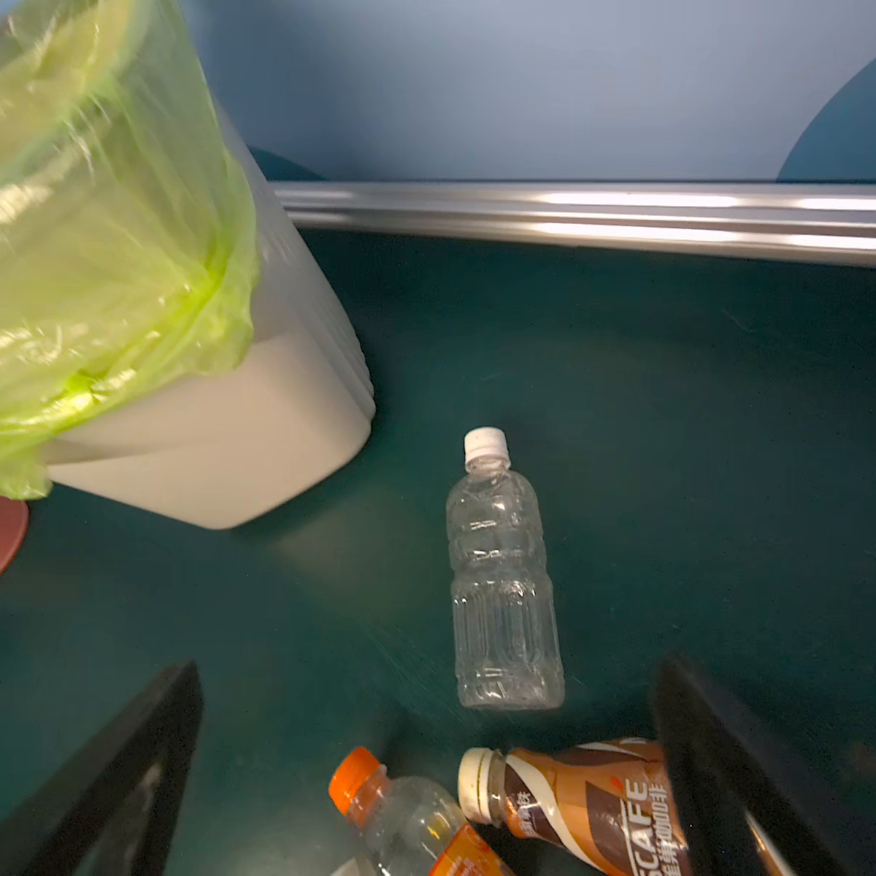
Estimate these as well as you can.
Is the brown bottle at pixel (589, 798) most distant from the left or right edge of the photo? left
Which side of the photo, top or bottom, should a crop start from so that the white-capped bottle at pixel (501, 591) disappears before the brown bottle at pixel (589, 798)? top
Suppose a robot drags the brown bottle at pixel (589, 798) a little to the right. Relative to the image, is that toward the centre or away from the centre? away from the centre
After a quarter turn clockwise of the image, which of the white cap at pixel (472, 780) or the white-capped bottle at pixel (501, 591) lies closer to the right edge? the white-capped bottle
